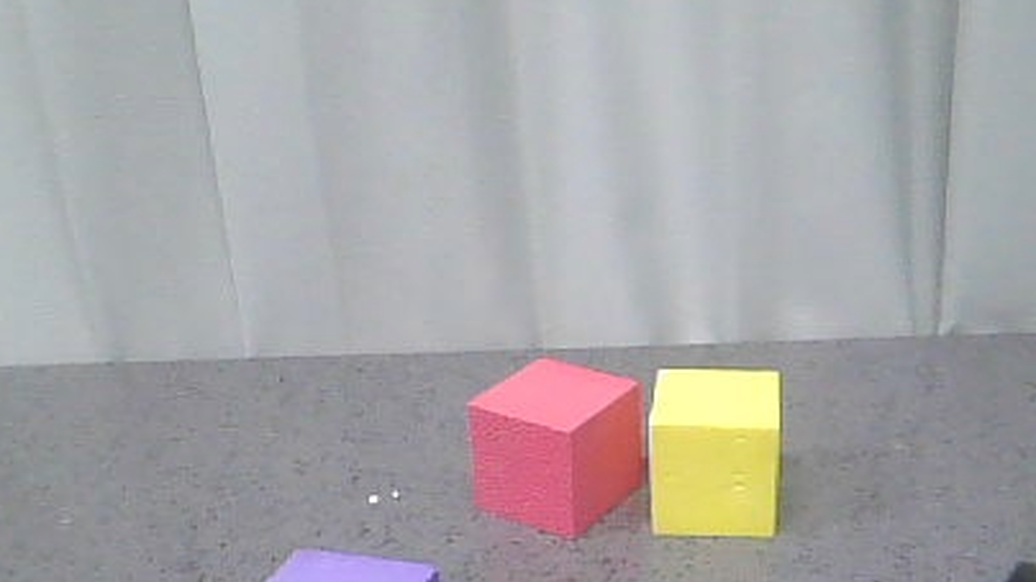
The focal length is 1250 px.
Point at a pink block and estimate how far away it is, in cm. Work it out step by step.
Pixel: (557, 426)
Edges: (556, 362), (556, 532)
Span in pixels = 532 − 362 = 170 px
True span ≈ 8.6 cm
Depth = focal length × true span / span in pixels = 1250 × 8.6 / 170 = 63.2 cm
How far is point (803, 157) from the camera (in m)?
0.76
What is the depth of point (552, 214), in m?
0.77
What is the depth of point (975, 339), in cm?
81.1
